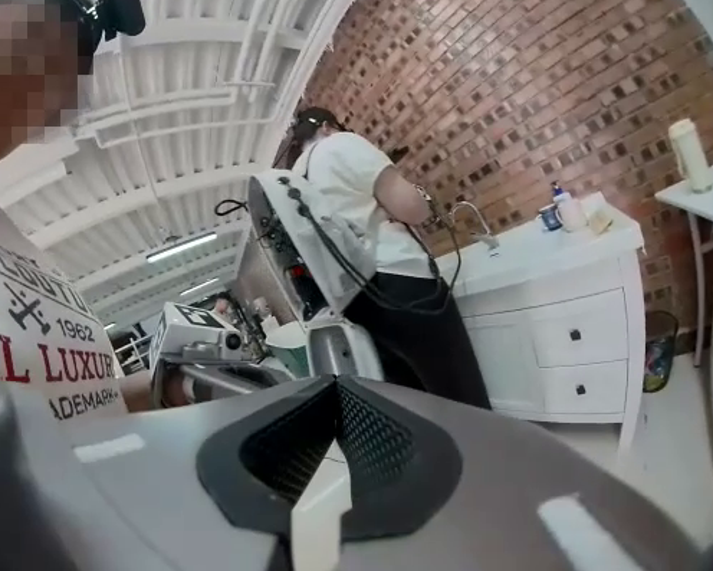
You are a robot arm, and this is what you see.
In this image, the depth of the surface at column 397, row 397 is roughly 8 centimetres.
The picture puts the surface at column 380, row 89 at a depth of 104 centimetres.
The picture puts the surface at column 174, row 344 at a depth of 17 centimetres.
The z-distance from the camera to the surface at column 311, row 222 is 47 centimetres.
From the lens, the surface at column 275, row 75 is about 152 centimetres away.
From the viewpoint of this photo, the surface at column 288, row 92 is 146 centimetres away.
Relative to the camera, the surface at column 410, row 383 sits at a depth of 72 centimetres.
